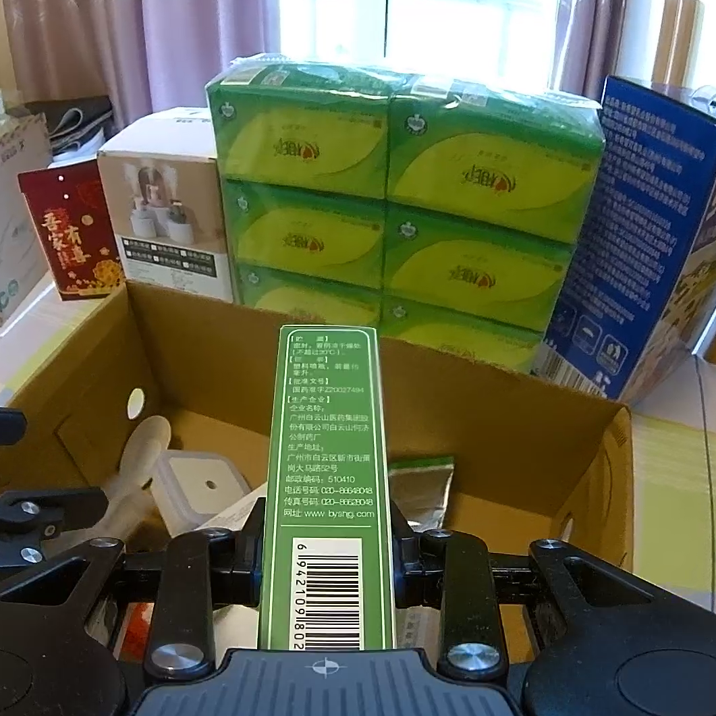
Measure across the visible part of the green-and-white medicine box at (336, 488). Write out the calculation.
Actual size ~ 2.7 cm
Opposite edges: (268, 487), (389, 489)
Size in the image = sqrt((389 - 268)**2 + (489 - 487)**2) = 121 px
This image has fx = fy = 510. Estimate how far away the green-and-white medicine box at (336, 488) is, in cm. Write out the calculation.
Distance from the camera = focal length * actual size / size in the image = 510 * 2.7 / 121 = 11.4 cm
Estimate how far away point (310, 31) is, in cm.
117.2
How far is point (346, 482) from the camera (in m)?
0.112
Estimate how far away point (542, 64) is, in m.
1.035
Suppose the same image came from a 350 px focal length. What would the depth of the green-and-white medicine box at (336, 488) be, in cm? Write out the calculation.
Distance from the camera = focal length * actual size / size in the image = 350 * 2.7 / 121 = 7.8 cm
